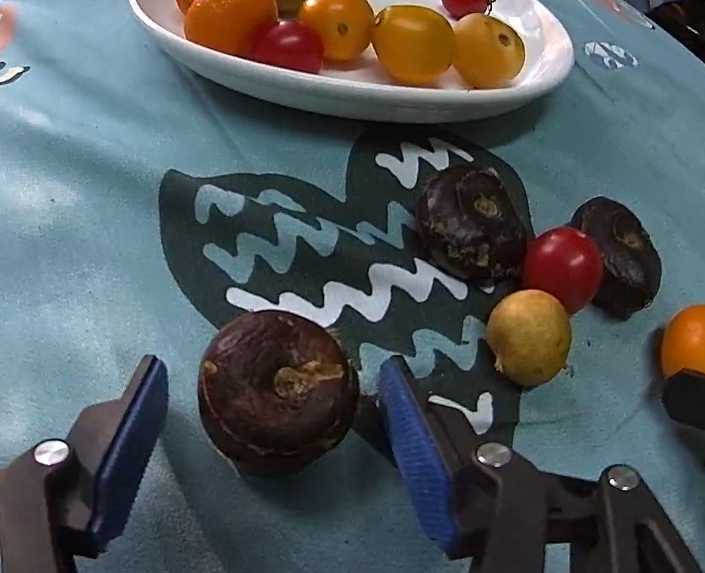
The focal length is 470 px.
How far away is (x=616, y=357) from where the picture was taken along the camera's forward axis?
0.496 ft

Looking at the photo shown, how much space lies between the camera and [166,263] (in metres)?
0.144

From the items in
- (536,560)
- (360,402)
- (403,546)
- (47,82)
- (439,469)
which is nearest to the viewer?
(536,560)

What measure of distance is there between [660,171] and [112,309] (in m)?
0.275

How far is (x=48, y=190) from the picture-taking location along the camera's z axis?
0.482ft

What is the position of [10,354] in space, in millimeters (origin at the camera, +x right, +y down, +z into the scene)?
(-104, 24, 114)

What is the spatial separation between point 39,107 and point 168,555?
0.654 feet

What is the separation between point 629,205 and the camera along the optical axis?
0.637 ft

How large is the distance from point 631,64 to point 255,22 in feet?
0.855

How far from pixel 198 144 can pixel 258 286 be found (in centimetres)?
6.9

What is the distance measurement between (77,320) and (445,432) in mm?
112

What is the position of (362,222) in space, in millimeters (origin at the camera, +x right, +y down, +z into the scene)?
(4, -23, 167)

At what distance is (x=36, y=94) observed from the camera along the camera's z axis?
0.582 ft

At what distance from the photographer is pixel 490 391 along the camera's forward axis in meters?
0.137

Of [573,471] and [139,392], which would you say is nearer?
[139,392]

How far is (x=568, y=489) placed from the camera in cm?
7.8

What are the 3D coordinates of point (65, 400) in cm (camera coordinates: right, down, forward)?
(-8.0, 3.5, 11.2)

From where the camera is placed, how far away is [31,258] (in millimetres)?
132

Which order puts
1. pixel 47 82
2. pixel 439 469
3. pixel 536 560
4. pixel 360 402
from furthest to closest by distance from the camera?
pixel 47 82, pixel 360 402, pixel 439 469, pixel 536 560

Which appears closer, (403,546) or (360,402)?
(403,546)

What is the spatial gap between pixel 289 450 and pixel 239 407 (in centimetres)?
1.5

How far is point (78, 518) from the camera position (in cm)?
5.8

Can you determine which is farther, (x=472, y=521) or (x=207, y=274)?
(x=207, y=274)
